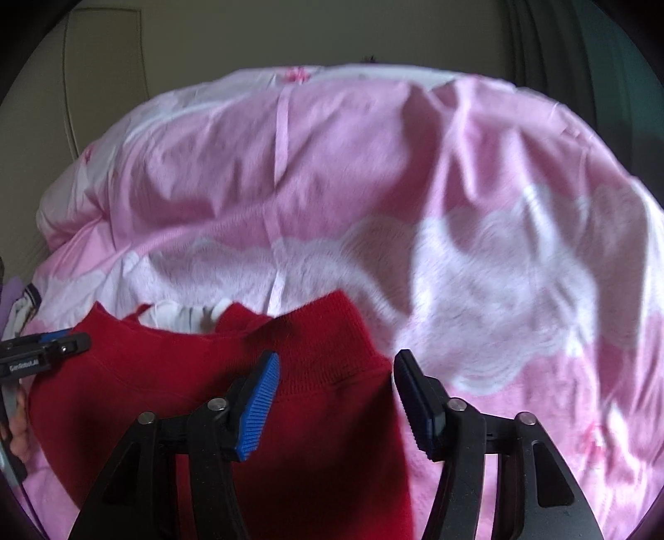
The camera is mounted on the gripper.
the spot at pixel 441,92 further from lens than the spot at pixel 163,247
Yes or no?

No.

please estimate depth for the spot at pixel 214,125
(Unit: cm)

The depth is 24.4 centimeters.

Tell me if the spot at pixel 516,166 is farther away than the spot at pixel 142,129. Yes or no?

No.

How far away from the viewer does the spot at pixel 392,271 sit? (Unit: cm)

The spot at pixel 392,271 sits about 17.3 centimeters away.

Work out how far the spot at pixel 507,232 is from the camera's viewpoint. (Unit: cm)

Somewhere near 14.7 centimeters.

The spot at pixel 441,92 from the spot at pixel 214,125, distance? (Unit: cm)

Around 26.1 centimeters, point to point.

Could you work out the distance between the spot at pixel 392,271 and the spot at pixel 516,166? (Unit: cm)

roughly 12.8 centimeters

